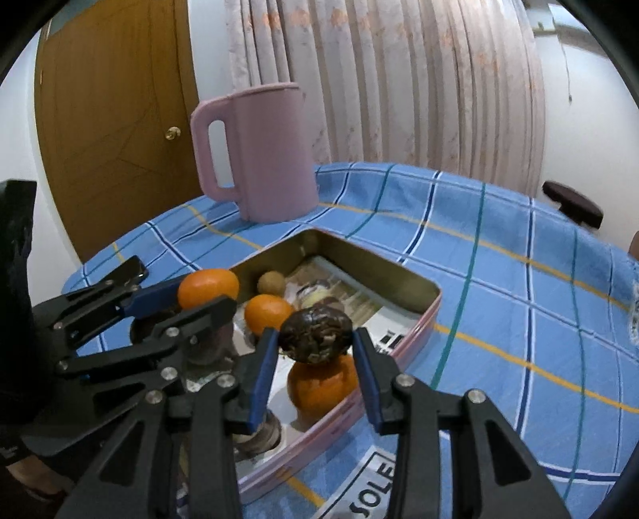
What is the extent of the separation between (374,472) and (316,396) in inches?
2.44

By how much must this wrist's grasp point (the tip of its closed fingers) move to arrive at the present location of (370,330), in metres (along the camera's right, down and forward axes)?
(0.047, 0.010, 0.061)

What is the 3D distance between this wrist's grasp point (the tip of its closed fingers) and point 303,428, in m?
0.062

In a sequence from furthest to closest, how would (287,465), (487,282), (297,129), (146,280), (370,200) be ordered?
(370,200) → (297,129) → (146,280) → (487,282) → (287,465)

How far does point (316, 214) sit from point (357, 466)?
13.48 inches

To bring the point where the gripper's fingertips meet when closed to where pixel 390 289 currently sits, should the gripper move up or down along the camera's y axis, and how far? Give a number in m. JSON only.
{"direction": "up", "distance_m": 0.023}

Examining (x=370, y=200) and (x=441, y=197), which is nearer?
(x=441, y=197)

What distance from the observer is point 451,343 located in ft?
0.547

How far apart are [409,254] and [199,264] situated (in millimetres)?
264

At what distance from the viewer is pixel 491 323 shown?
0.171m

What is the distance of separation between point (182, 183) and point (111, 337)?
35.11 inches

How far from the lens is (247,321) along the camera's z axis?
0.605 ft

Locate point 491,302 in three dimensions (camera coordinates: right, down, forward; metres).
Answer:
(0.174, 0.028, 0.189)

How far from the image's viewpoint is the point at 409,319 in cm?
18.9

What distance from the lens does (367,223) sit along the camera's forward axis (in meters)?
0.334

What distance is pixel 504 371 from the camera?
0.437 ft

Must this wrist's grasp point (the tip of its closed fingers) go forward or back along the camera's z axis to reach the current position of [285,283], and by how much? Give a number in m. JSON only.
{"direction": "forward", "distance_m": 0.104}

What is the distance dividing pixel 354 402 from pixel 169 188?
1.074 metres

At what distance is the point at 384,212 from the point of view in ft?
1.136

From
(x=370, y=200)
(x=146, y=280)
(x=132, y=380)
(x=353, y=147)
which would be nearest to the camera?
(x=132, y=380)

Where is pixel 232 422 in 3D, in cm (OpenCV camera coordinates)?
(-2.4, 4.5, 6.1)

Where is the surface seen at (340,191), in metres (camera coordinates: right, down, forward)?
(0.051, -0.143, 0.410)

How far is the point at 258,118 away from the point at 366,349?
1.068 feet

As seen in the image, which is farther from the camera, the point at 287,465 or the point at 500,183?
the point at 500,183

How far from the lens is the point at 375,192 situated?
364 mm

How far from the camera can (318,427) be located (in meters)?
0.095

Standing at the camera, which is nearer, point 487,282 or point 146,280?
point 487,282
